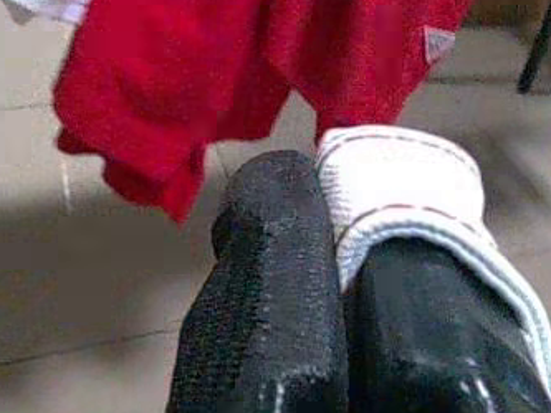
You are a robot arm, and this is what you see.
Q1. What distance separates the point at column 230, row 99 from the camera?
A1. Close to 32.8 centimetres.

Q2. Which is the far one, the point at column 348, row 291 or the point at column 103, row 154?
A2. I'd go with the point at column 103, row 154.

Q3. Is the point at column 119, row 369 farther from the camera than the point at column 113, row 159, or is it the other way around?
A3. I think the point at column 119, row 369.

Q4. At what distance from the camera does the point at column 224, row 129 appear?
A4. 34.8 centimetres, roughly.

